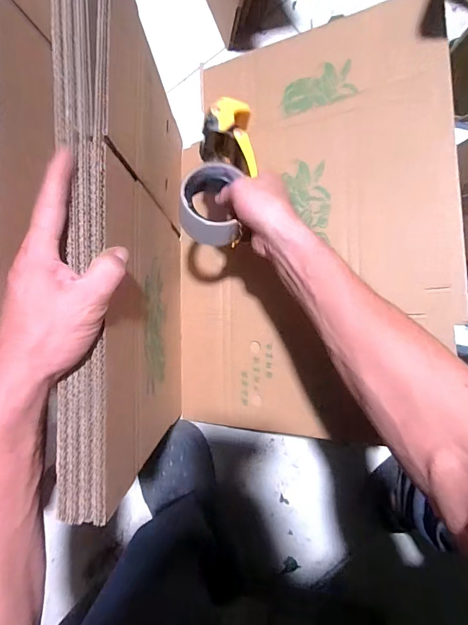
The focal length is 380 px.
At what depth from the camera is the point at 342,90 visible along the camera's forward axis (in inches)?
21.44

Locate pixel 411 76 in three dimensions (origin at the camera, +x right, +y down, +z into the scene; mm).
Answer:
(232, -309, 498)

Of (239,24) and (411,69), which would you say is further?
(239,24)

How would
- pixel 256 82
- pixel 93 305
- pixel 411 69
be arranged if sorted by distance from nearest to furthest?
pixel 93 305 → pixel 411 69 → pixel 256 82

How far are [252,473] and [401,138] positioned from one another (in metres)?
0.543

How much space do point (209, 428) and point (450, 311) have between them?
15.54 inches

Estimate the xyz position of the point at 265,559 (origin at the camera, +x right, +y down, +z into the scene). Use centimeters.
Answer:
(5.1, 39.9, 62.8)

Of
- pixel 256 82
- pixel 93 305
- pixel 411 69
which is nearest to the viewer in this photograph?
pixel 93 305

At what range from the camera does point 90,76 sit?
28.7cm

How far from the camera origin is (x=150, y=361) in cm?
41.8

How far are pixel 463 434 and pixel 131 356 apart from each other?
10.76 inches

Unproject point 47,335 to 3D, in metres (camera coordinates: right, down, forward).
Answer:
(-0.124, 0.015, 0.250)

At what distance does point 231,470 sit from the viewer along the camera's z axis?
2.087ft

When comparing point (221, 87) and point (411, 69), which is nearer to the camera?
point (411, 69)

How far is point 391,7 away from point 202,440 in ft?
2.265

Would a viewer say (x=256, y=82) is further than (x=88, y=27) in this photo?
Yes

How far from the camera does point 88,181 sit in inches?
11.17

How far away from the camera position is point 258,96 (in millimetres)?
586

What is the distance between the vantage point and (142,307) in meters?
0.395

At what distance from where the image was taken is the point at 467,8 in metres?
0.677

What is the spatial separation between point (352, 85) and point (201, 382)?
1.601 feet

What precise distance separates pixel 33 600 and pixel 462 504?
30.1cm

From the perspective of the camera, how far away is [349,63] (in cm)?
54.5
